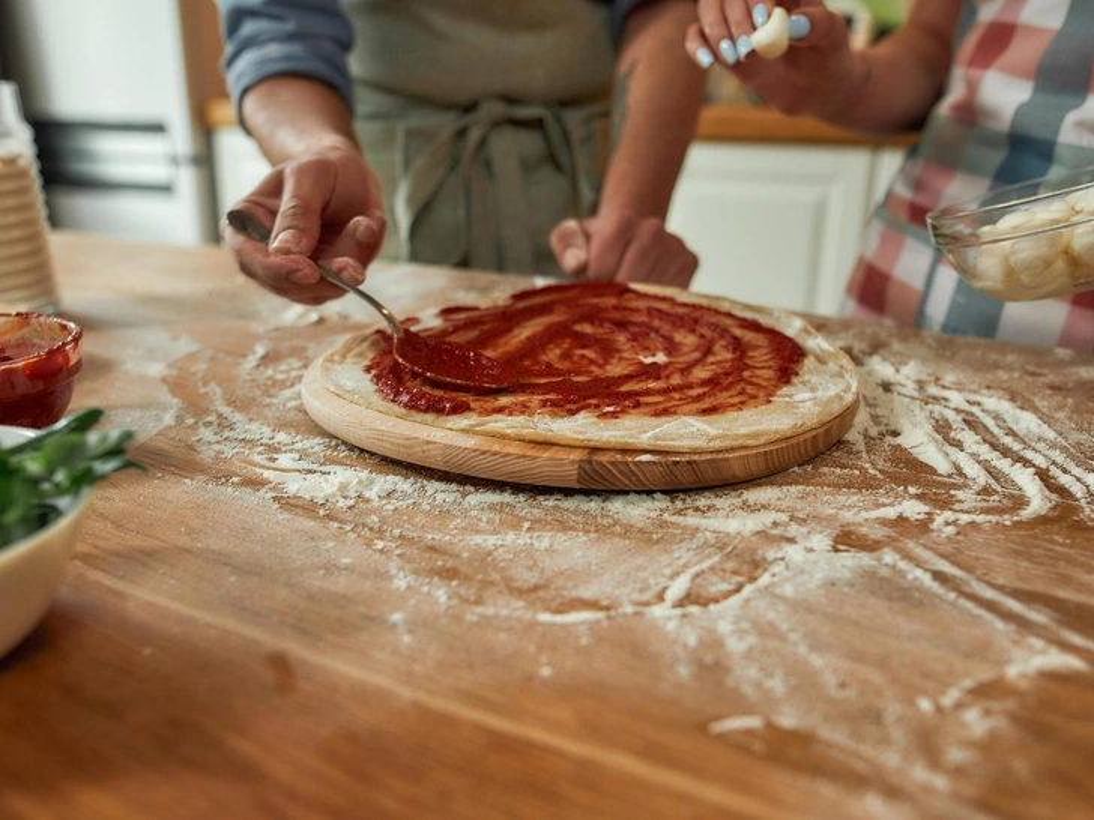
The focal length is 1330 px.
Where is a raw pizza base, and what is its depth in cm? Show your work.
Position in the image: (640, 434)
Edges: (329, 389), (857, 394)
Apparent size = √((857 - 329)² + (394 - 389)²) = 528 px
Physical size ≈ 29.3 cm
Distance from the camera = focal length × physical size / apparent size = 1330 × 29.3 / 528 = 73.8 cm
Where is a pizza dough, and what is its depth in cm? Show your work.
Position in the image: (634, 367)
Edges: (323, 376), (855, 376)
Apparent size = 855 - 323 = 532 px
Physical size ≈ 30.7 cm
Distance from the camera = focal length × physical size / apparent size = 1330 × 30.7 / 532 = 76.8 cm
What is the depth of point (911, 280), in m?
1.038
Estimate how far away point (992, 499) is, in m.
0.699
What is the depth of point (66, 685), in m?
0.561
